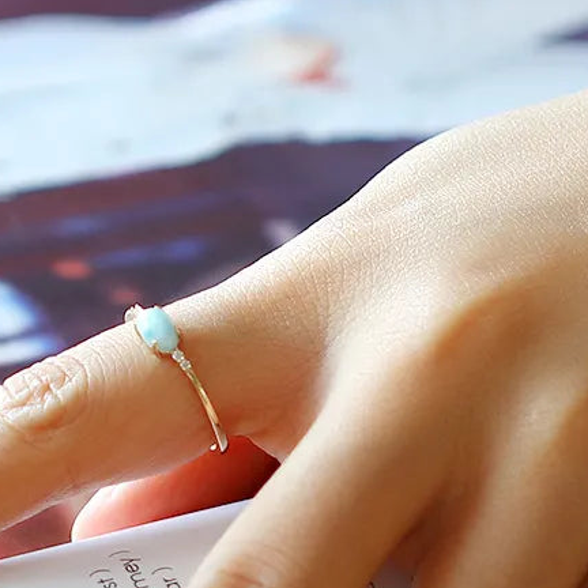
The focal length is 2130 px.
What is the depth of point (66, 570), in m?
0.209
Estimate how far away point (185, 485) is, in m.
0.240
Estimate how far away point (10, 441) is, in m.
0.220
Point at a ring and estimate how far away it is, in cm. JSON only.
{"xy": [170, 347], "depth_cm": 22.5}
